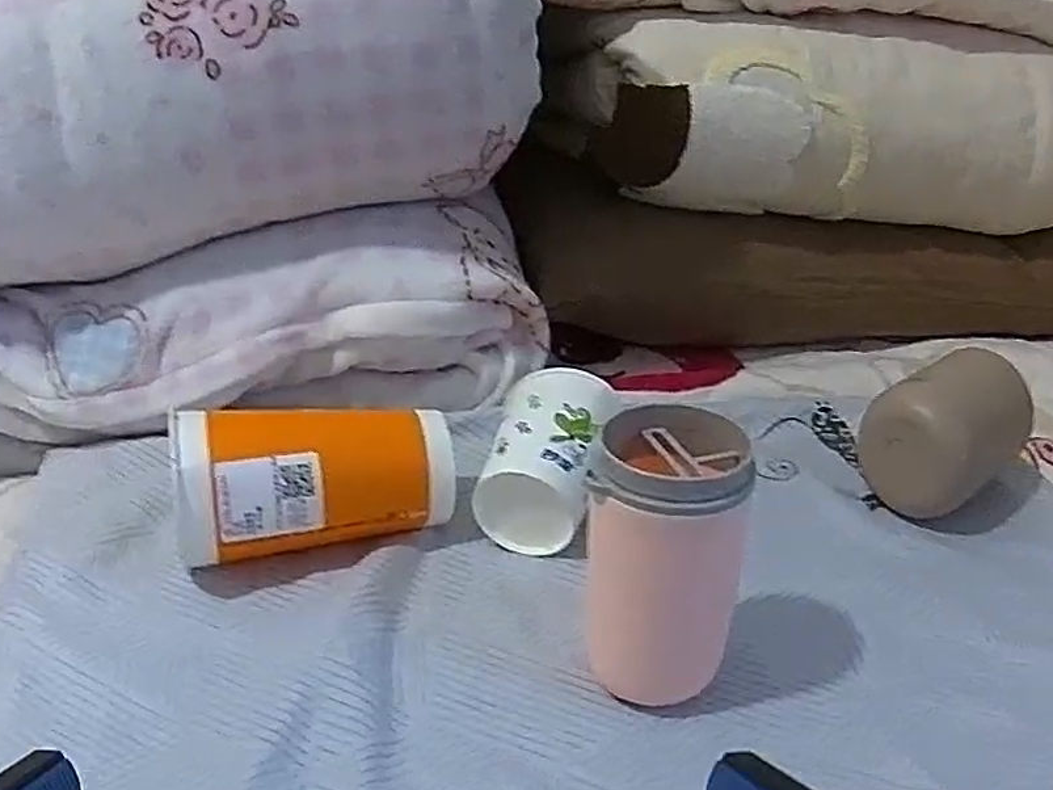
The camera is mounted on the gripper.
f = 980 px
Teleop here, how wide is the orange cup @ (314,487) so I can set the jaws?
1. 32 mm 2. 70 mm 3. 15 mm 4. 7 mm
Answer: 2. 70 mm
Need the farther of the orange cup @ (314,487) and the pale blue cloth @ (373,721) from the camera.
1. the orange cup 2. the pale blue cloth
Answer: 1. the orange cup
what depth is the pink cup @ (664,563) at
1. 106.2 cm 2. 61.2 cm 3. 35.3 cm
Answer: 3. 35.3 cm
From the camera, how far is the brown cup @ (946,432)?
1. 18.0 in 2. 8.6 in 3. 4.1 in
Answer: 1. 18.0 in
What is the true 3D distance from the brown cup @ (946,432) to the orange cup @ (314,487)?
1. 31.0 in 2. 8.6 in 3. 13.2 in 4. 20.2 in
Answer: 3. 13.2 in
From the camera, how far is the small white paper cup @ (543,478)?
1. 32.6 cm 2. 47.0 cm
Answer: 2. 47.0 cm
